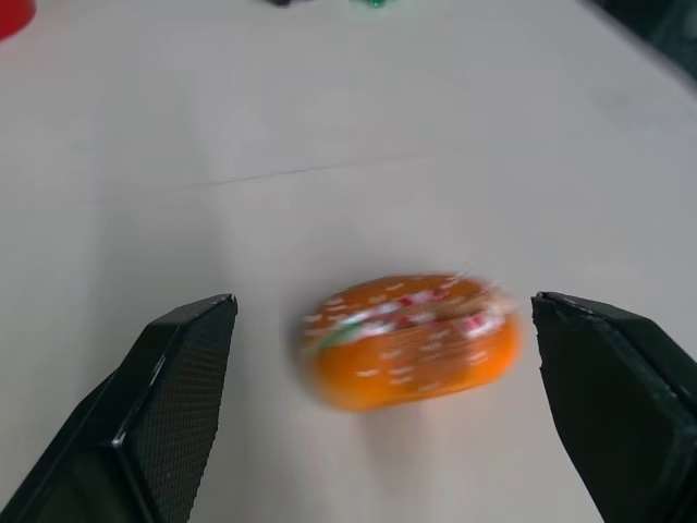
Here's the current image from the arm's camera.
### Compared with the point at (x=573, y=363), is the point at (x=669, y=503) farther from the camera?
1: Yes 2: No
2

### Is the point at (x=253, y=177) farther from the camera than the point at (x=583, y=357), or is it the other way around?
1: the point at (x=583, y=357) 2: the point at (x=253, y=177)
2

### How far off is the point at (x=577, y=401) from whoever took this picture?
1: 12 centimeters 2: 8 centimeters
2

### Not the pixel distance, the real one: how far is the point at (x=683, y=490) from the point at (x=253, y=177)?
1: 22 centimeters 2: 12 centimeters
1

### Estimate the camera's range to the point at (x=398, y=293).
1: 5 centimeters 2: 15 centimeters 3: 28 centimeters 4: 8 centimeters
2

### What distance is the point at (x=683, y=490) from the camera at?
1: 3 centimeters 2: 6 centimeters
2

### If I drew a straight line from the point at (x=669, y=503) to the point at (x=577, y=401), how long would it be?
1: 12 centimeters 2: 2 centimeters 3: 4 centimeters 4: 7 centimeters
2

